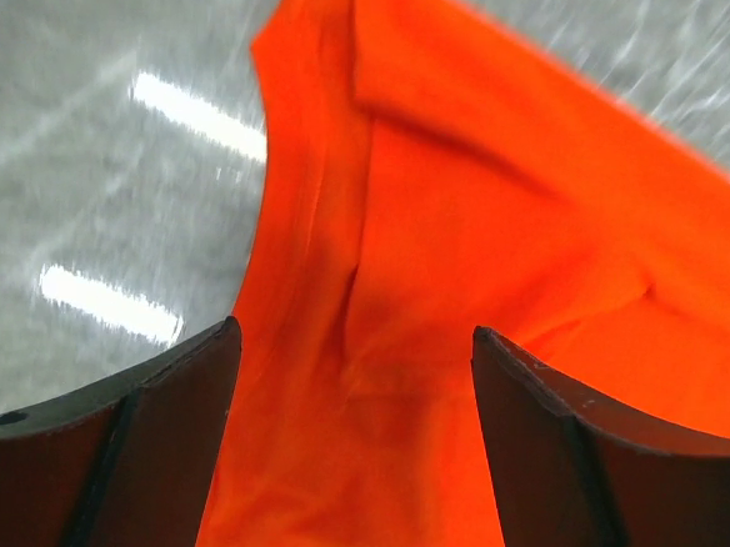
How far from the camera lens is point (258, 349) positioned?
0.240 metres

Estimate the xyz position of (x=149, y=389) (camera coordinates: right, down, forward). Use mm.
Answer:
(-41, 22, 93)

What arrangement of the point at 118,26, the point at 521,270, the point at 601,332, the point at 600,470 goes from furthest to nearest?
1. the point at 601,332
2. the point at 521,270
3. the point at 118,26
4. the point at 600,470

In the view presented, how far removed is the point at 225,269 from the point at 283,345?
4.6 cm

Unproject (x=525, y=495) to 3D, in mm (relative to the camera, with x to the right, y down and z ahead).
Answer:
(32, 45, 97)

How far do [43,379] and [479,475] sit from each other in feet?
0.766

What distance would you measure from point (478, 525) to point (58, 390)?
0.240 m

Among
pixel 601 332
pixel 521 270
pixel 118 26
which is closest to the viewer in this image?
pixel 118 26

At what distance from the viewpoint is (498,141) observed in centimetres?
24.1

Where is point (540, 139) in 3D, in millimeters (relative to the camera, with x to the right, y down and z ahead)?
(91, -70, 252)

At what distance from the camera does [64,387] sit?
0.739 feet

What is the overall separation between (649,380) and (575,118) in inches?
6.83

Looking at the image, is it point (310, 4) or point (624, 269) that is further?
point (624, 269)

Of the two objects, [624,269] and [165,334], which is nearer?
[165,334]

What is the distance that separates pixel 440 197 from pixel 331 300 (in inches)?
2.94

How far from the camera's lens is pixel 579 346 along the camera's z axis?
0.288 metres

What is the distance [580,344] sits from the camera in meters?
0.288

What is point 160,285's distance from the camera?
0.751 feet

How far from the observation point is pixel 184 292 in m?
0.232

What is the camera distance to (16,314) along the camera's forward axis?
0.709 ft

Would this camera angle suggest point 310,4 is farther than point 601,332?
No

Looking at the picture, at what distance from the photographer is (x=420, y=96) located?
0.762 feet

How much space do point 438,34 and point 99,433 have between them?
0.224 meters
